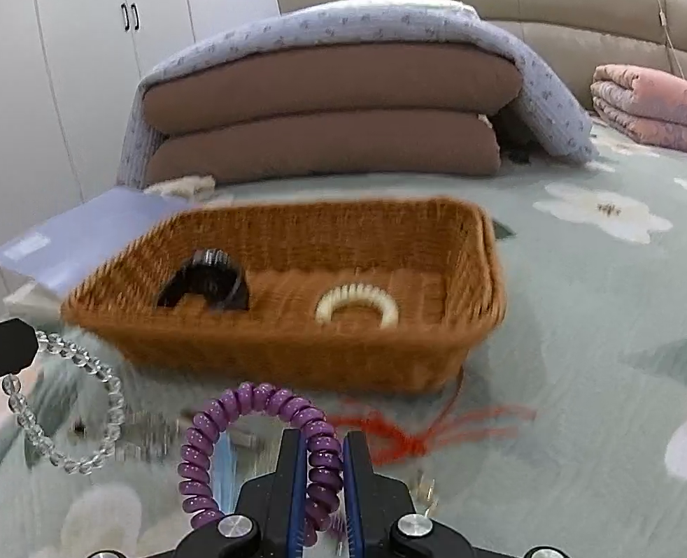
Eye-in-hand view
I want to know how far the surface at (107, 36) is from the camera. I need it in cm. 127.6 centimetres from the camera.
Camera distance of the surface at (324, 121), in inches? Roughly 25.6 inches.
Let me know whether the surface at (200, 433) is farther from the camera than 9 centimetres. yes
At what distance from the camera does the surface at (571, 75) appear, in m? The surface at (571, 75) sits about 1.344 metres away.
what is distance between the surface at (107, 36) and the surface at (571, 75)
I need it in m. Around 1.747 metres, point to point.
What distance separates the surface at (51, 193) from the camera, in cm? I'd estimate 113.5 centimetres.
